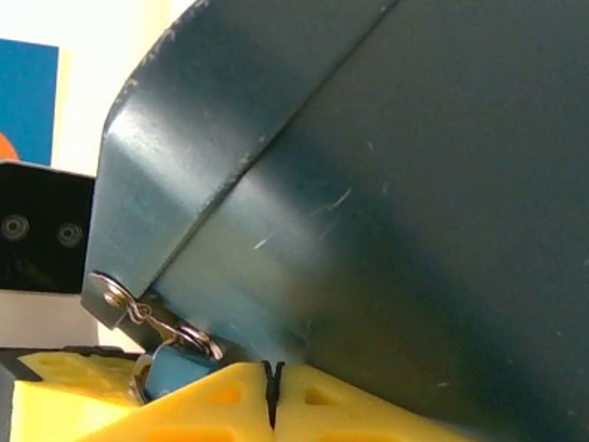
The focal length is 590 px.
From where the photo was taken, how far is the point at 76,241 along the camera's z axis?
195 millimetres

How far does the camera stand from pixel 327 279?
76 mm

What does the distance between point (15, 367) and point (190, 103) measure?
4.05 inches

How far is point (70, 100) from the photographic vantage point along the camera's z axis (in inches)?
29.71

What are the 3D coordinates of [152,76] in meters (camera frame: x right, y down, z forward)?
(-0.018, -0.018, 0.071)

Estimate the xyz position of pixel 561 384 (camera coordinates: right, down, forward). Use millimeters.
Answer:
(33, 20, 74)

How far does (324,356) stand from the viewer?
8.9cm

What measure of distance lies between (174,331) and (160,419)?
0.167ft

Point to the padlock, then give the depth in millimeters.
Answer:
(174, 365), 128 millimeters

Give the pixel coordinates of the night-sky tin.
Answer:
(463,200)

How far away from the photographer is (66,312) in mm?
193

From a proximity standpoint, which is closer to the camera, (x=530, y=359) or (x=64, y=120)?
(x=530, y=359)

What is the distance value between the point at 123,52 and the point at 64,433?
2.409 feet

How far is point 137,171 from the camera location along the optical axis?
0.264 feet

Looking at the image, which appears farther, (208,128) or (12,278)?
(12,278)

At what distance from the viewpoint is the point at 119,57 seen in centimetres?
77.6

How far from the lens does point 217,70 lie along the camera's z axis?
0.226ft
